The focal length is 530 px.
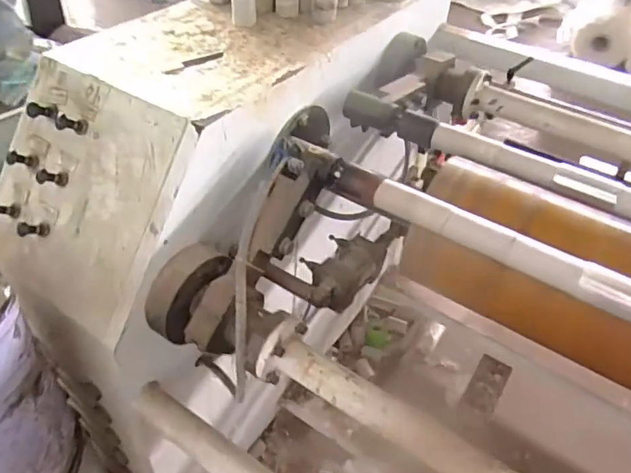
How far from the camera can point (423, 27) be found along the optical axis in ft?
3.573

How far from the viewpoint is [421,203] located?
678 mm

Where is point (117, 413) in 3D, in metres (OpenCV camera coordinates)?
(-0.312, 0.280, 0.845)

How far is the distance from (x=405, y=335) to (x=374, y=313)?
0.409 feet

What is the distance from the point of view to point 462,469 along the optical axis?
1.963 ft

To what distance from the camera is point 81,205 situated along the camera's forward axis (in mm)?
738

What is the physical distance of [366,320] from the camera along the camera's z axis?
166.6 cm

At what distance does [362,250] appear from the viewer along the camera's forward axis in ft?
2.799

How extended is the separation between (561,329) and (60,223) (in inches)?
26.86

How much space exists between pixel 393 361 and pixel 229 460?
2.977ft

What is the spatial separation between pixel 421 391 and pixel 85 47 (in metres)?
1.251

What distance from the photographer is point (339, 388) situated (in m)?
0.664

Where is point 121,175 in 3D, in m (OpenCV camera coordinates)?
(-0.259, -0.081, 0.709)

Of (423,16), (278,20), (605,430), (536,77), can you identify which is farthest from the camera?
(605,430)

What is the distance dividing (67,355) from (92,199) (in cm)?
29.5

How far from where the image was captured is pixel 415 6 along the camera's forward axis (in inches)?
39.71

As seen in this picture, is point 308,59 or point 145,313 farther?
point 308,59

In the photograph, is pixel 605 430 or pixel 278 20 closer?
pixel 278 20

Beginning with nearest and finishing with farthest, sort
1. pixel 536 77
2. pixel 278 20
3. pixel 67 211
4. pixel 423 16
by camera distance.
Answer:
pixel 67 211 < pixel 278 20 < pixel 423 16 < pixel 536 77

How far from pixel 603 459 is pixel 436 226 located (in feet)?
3.879

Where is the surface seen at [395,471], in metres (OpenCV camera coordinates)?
(0.194, 0.571, 1.319)

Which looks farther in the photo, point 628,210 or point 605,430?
point 605,430

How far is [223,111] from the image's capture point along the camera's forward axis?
68.4 centimetres
